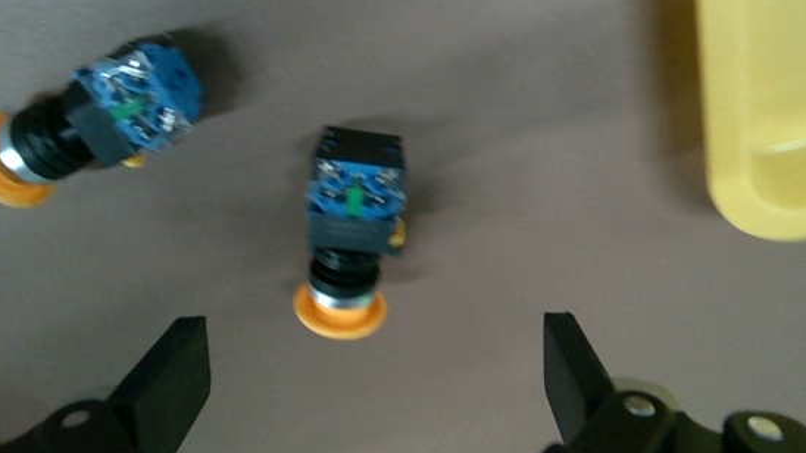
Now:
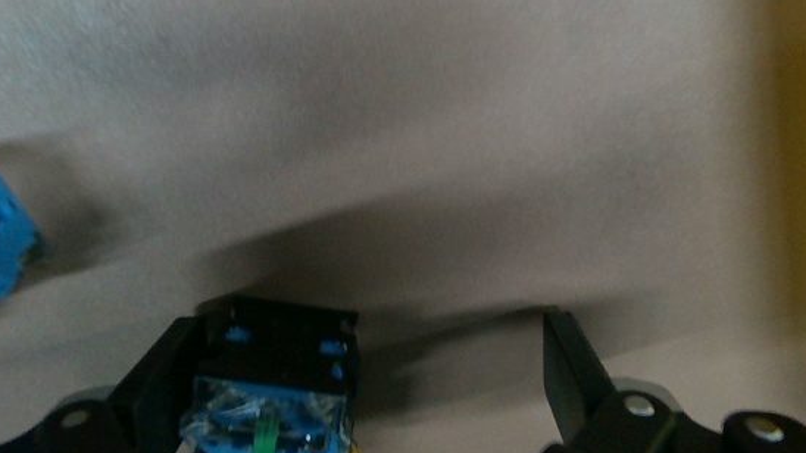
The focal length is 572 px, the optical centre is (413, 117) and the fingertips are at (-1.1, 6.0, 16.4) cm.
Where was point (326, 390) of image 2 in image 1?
[389, 166]
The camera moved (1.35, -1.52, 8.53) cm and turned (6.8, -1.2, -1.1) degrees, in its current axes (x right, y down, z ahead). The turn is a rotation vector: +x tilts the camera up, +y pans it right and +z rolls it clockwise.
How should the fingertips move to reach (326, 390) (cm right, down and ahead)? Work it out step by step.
Match in image 1: (389, 166)
Lens distortion: small
Without the rotation = (389, 166) rotated by (-6.8, 1.2, 1.1) degrees = (399, 235)
Disparity in y = 235 − 390 = -155 px
Pixels from centre = 235 − 117 = 118 px
Depth = (focal length × move down − pixels from centre × move ahead) ÷ disparity = (572 × (-1.52) − 118 × 8.53) ÷ (-155) = (-869.44 − 1006.54) ÷ (-155) = -1875.98 ÷ (-155) = 12.1 cm
Right of the camera = (x − centre x) × depth ÷ focal length = (326 − 413) × 12.1 ÷ 572 = -1.8 cm
Down from the camera = (y − centre y) × depth ÷ focal length = (390 − 117) × 12.1 ÷ 572 = 5.8 cm
From the fingertips = (right, down, depth) − fingertips = (-1.8, 5.8, 12.1) − (-1.1, 6.0, 16.4) = (-0.7, -0.2, -4.3) cm
Is that point where the fingertips would close? maybe
